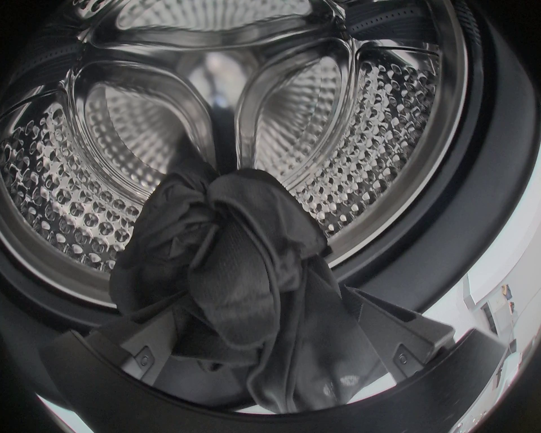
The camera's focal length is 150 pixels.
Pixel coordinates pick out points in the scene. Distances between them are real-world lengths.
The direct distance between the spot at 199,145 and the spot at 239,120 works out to 7 centimetres.
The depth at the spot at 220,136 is 19 centimetres.
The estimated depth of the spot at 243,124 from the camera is 19 centimetres.
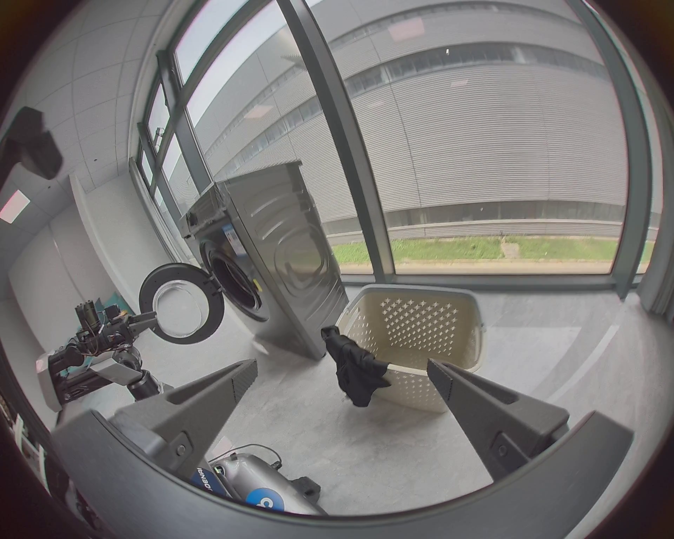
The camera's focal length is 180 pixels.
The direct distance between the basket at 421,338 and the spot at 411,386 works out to 25 centimetres.
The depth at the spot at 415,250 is 96 centimetres.
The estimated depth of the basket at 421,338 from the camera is 63 centimetres.
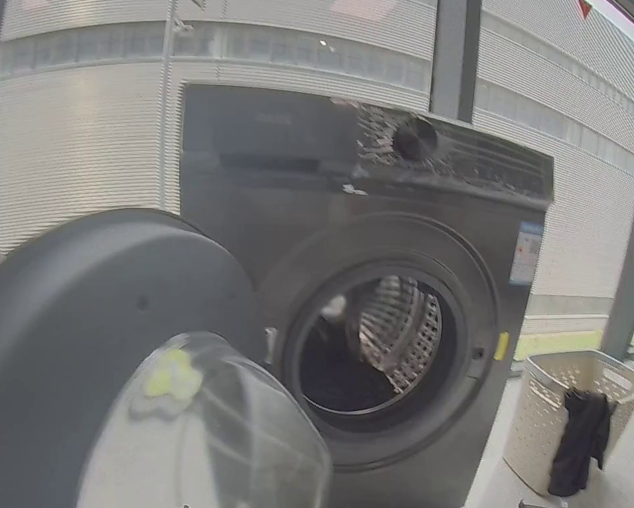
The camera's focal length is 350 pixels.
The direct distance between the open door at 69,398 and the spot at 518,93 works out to 156 centimetres.
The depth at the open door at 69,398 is 12 centimetres.
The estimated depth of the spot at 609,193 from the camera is 145 centimetres.
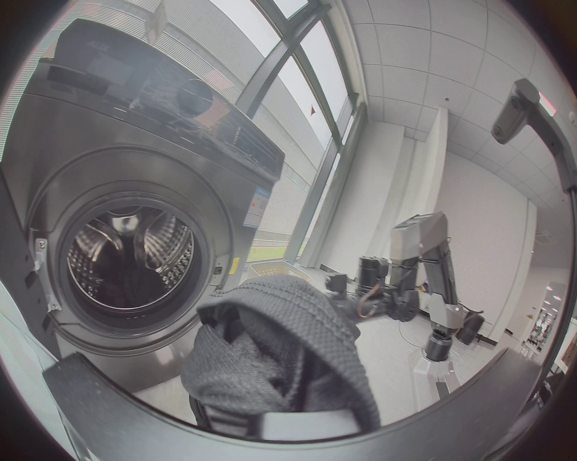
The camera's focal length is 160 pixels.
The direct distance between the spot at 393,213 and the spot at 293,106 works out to 207 centimetres.
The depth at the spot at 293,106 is 119 centimetres.
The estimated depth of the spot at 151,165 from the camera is 18 centimetres.
